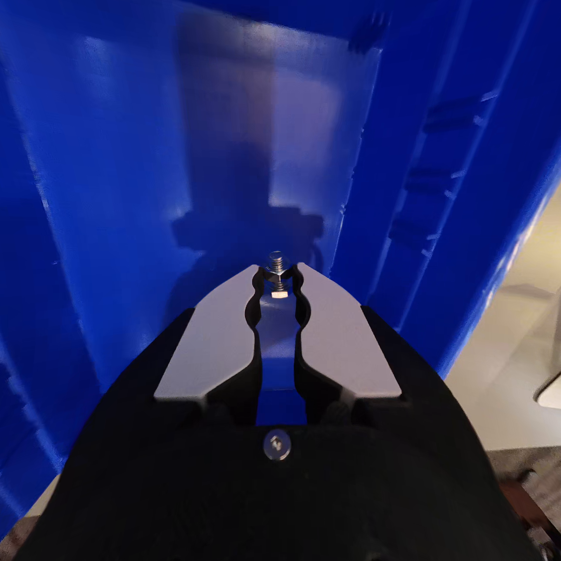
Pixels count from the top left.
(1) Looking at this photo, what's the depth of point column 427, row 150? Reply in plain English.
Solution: The camera sees point column 427, row 150 at a depth of 10.0 cm.
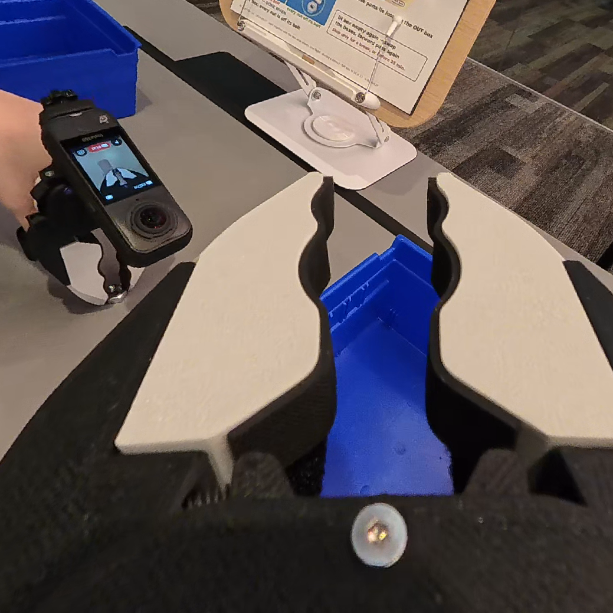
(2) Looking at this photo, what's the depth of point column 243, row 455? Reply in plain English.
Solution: The camera sees point column 243, row 455 at a depth of 7.2 cm.
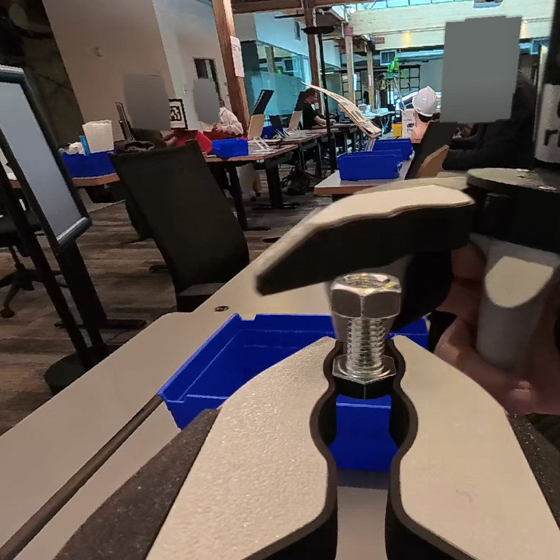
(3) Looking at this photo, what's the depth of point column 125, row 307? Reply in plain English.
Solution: The camera sees point column 125, row 307 at a depth of 306.9 cm.
